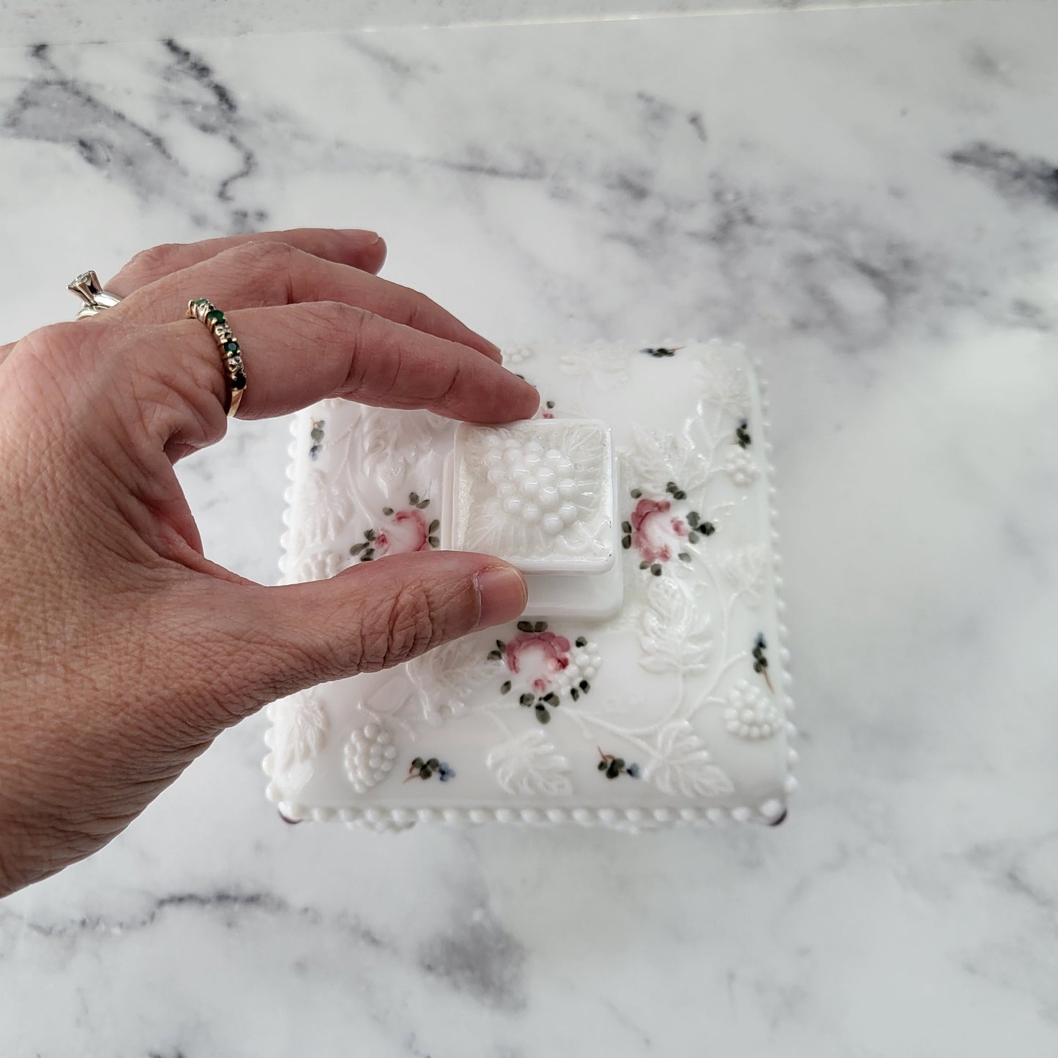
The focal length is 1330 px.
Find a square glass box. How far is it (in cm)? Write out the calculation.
Position in the image: (599, 613)
Edges: (282, 812), (768, 444)
Apparent size = √((768 - 282)² + (812 - 444)²) = 610 px
Physical size ≈ 11.8 cm
Depth = focal length × physical size / apparent size = 1330 × 11.8 / 610 = 25.7 cm
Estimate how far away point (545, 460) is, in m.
0.249
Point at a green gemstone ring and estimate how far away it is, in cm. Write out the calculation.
Position in the image: (223, 347)
Edges: (202, 297), (238, 408)
Apparent size = √((238 - 202)² + (408 - 297)²) = 117 px
Physical size ≈ 2.1 cm
Depth = focal length × physical size / apparent size = 1330 × 2.1 / 117 = 23.9 cm
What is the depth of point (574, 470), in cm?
24.9
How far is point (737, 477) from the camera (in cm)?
26.9
